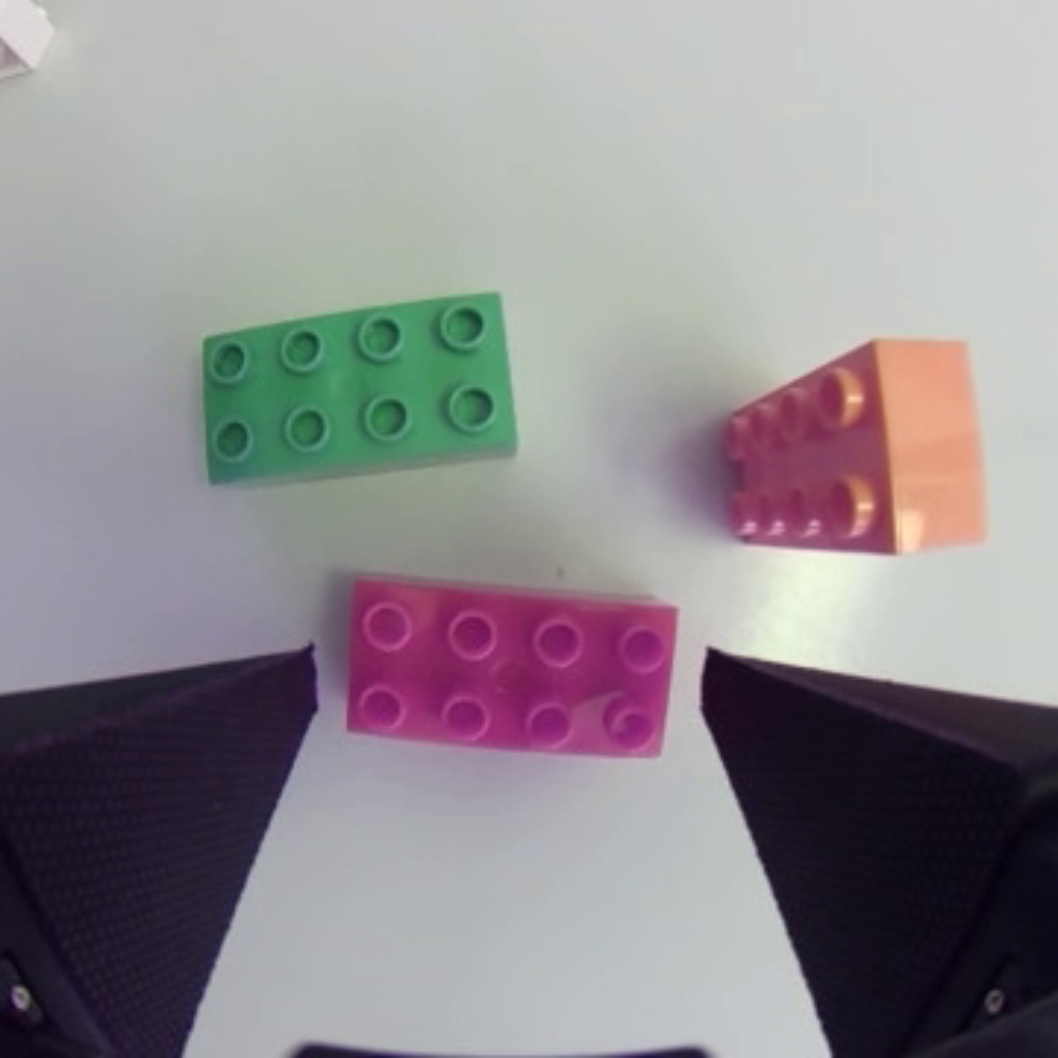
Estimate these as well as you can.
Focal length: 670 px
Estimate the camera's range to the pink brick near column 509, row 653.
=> Around 0.124 metres.
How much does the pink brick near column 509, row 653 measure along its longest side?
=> Around 0.063 metres.
